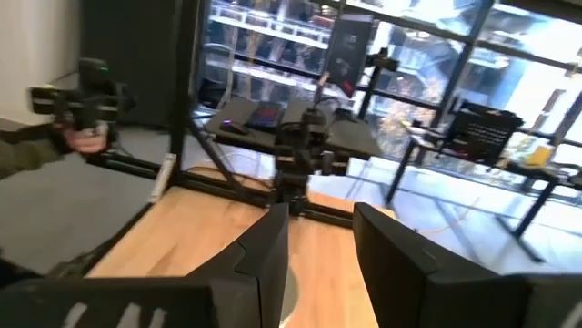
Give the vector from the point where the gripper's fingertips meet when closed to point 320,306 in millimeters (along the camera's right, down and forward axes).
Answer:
(47, 301, 547)

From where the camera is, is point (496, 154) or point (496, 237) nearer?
point (496, 154)

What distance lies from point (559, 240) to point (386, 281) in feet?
14.652

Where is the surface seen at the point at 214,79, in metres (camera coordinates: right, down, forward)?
(-1.069, -1.114, 3.901)

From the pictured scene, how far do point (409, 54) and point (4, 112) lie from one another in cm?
451.7

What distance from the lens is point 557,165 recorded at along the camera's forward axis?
278.2cm

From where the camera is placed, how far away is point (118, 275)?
599 millimetres

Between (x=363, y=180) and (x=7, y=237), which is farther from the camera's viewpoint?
(x=363, y=180)

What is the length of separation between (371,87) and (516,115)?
60.95 inches

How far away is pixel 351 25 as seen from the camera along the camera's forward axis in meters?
1.323

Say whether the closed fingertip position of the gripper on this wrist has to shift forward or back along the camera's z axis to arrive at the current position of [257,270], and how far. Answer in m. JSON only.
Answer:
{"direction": "back", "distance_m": 0.049}

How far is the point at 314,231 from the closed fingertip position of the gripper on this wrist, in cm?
81.9

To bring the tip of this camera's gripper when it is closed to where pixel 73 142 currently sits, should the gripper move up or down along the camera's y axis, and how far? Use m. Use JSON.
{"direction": "up", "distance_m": 0.074}

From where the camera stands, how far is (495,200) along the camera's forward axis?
3.983 meters

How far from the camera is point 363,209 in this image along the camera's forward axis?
0.322 ft

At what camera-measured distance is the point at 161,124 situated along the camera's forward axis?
3.269m

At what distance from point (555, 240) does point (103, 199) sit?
452.6 centimetres

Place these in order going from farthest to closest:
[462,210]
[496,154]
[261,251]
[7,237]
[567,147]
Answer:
[567,147]
[462,210]
[496,154]
[7,237]
[261,251]

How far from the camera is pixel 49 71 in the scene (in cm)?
272.3

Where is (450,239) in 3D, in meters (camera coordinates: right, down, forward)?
(1.528, 0.738, 2.868)

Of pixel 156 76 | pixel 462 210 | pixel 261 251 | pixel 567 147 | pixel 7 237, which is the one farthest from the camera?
pixel 567 147

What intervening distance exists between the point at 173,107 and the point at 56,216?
161.4 cm

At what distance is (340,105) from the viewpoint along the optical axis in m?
1.735

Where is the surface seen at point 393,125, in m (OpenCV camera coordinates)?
(1.406, -0.548, 4.191)

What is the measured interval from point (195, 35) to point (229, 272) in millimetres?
803

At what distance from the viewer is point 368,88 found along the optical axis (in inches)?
63.92
